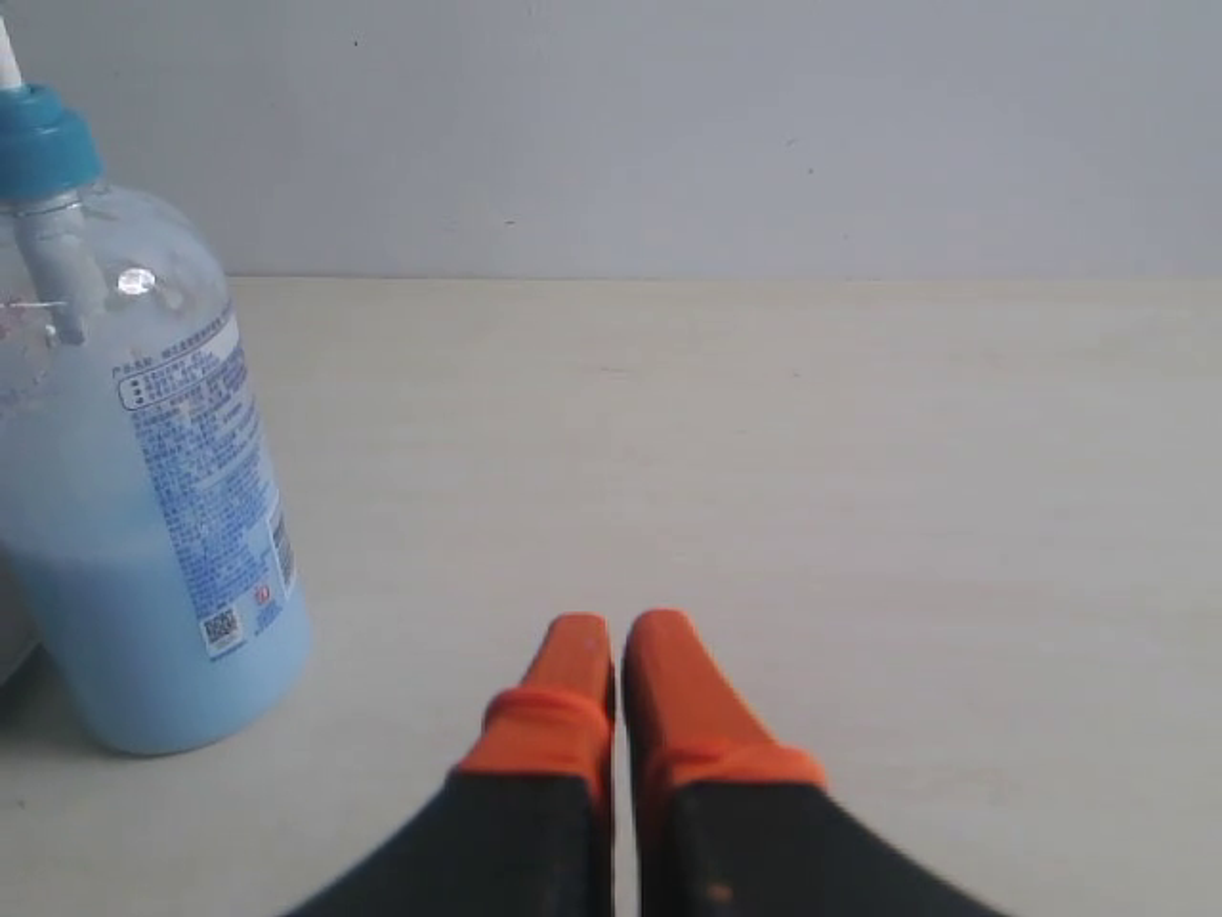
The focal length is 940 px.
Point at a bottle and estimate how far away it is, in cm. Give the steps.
Location: (144, 514)
Opposite edges: (41, 87), (192, 750)
Size in the image = sqrt((192 - 41)^2 + (750 - 87)^2) = 680 px
True size: about 22.0 cm
Depth = focal length * true size / size in the image = 940 * 22.0 / 680 = 30.4 cm
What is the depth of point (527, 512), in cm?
44.9
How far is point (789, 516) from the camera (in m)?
0.442
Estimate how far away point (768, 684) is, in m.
0.356
